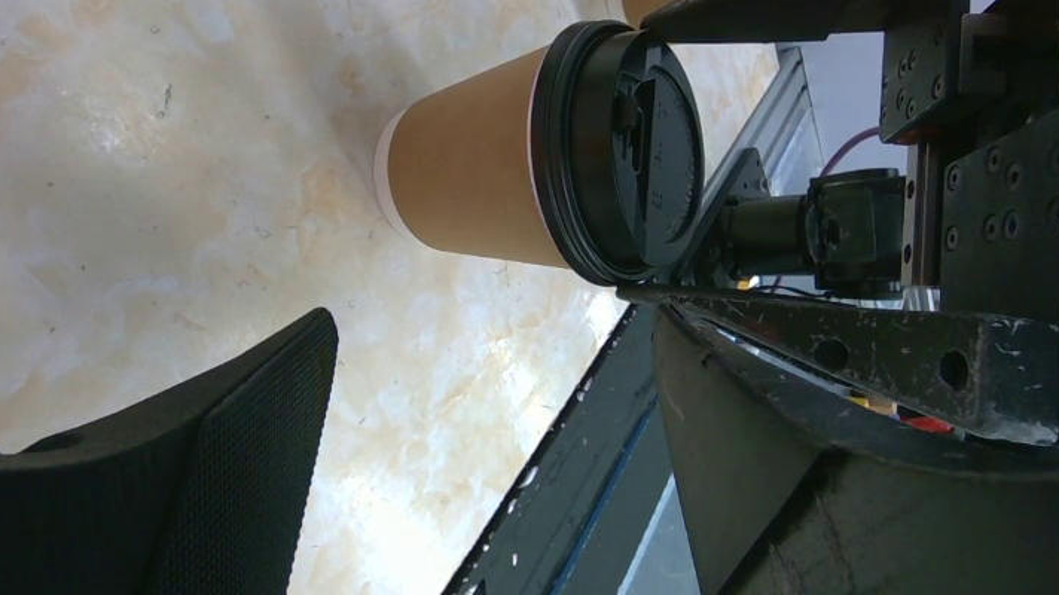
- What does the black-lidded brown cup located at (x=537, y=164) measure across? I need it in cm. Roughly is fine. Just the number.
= 8
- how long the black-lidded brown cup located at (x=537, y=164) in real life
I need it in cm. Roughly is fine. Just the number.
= 12
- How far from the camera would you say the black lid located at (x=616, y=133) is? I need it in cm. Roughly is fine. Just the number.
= 19
